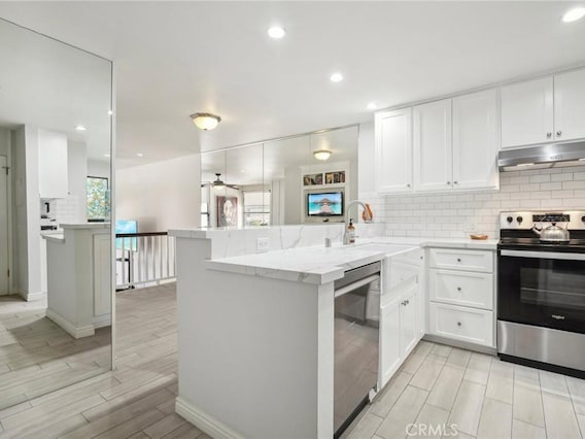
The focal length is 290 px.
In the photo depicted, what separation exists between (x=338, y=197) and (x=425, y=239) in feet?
3.53

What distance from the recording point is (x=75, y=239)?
8.24 ft

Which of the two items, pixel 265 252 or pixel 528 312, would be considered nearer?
pixel 265 252

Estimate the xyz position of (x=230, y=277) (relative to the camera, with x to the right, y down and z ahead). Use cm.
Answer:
(-33, 31, 157)

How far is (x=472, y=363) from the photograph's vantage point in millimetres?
2412

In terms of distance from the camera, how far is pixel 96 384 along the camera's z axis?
2.18 metres

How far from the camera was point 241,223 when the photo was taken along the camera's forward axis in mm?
4077

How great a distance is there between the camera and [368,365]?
1.74 m

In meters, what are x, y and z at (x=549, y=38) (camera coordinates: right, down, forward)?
(1.81, -1.27, 2.04)

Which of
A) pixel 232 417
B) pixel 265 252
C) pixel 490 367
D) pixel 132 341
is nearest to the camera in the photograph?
pixel 232 417

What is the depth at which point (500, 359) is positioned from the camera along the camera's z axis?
96.7 inches

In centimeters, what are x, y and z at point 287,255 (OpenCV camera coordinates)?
(-3, 23, 192)

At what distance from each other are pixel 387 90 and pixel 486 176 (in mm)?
1252

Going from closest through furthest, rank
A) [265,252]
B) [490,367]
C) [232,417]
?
1. [232,417]
2. [265,252]
3. [490,367]

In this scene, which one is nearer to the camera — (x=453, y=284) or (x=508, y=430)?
(x=508, y=430)

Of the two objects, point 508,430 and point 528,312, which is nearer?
point 508,430

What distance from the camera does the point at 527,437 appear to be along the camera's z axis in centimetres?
159

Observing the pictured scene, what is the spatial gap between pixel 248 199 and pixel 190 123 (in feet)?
4.28

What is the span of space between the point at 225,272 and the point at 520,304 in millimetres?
2392

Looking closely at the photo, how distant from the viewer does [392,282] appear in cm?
201

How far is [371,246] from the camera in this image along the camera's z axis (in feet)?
8.56

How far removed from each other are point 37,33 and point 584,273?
4229mm

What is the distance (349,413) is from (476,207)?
2.52 m
